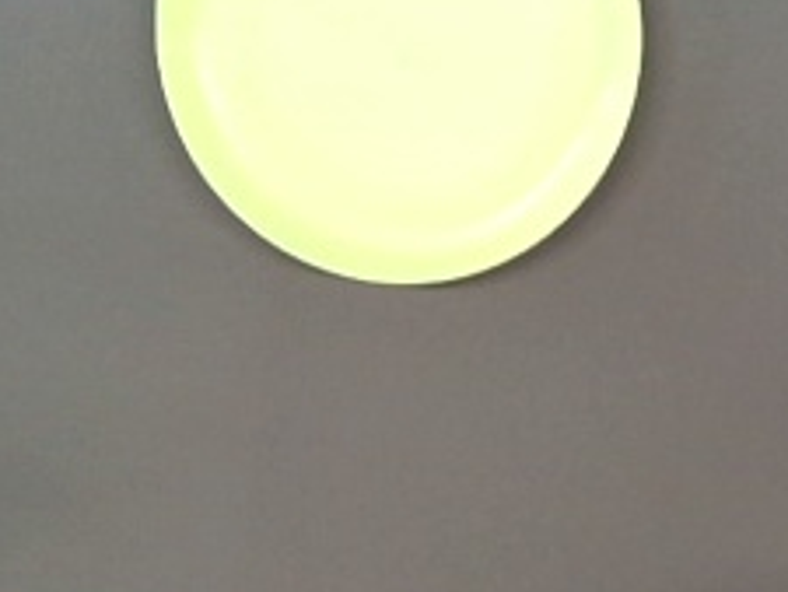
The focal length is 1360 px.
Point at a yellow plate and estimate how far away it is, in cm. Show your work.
Pixel: (404, 33)
Edges: (155, 31), (642, 31)
Size in the image = 642 - 155 = 487 px
True size ~ 18.6 cm
Depth = focal length * true size / size in the image = 1360 * 18.6 / 487 = 51.9 cm
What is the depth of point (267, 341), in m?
0.567
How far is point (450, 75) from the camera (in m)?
0.529
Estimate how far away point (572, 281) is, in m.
0.556
